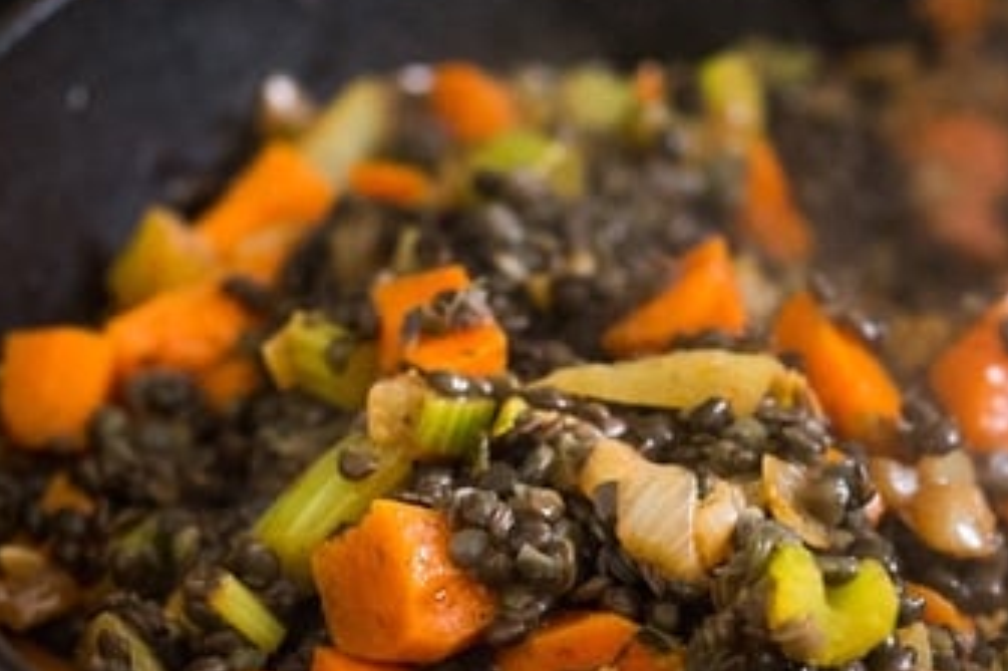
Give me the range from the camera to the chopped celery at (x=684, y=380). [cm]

Somewhere near 37.8 centimeters.

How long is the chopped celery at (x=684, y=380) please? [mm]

Roughly 29 millimeters.

